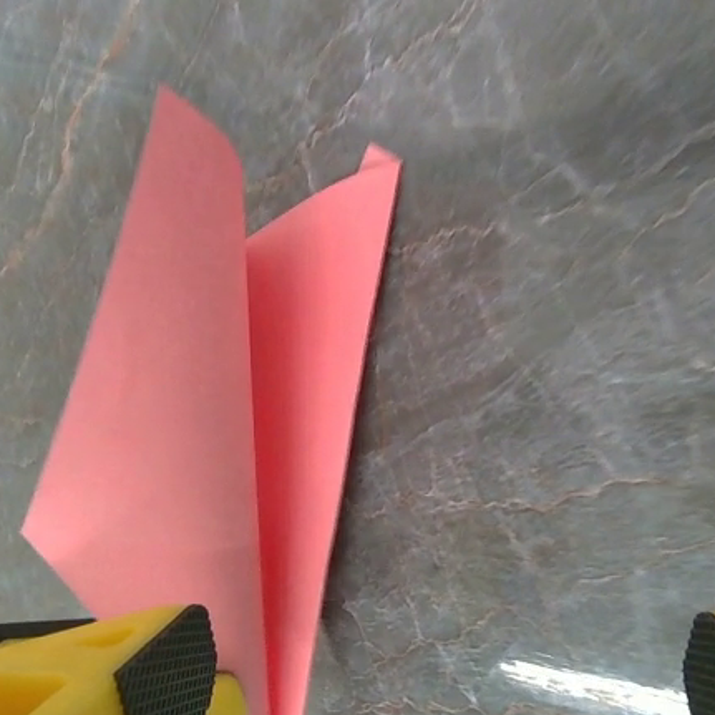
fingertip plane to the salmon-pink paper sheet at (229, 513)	7.3 centimetres
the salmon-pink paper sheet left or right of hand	Left
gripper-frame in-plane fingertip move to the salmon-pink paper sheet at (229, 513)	Left by 5.9 centimetres and down by 3.2 centimetres
